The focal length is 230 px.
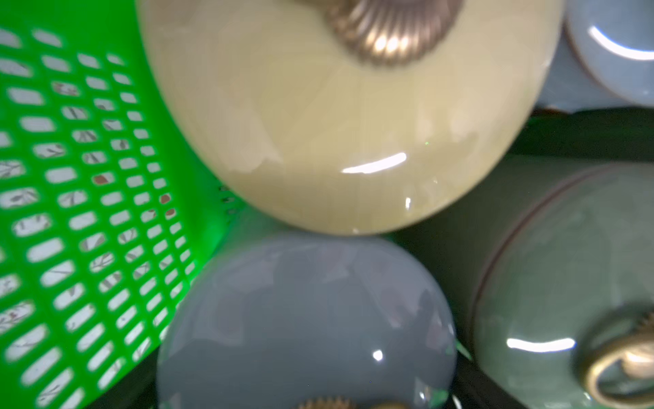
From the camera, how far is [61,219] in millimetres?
72

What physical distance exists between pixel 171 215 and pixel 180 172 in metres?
0.022

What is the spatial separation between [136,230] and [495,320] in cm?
13.0

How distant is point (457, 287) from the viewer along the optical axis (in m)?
0.069

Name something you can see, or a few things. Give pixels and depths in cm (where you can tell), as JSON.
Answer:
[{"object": "grey tea canister", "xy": [304, 318]}, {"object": "yellow canister", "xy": [336, 124], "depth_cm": 3.9}]

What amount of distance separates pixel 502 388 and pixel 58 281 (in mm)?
130

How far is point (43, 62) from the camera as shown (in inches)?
2.83

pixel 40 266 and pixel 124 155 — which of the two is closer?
pixel 40 266

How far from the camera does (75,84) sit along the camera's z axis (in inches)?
3.17

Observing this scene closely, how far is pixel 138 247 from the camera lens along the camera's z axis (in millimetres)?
97

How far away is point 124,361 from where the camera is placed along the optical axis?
0.086 meters

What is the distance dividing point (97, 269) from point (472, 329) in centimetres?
12.3

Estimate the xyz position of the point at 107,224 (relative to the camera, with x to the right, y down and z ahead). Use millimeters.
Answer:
(-76, 8, 86)

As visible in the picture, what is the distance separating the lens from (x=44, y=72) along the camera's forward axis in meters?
0.072

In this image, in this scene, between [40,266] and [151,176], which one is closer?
[40,266]

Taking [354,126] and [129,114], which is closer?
[354,126]

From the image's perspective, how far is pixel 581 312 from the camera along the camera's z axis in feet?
0.188

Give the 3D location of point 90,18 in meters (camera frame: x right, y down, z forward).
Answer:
(-0.084, -0.066, 0.087)
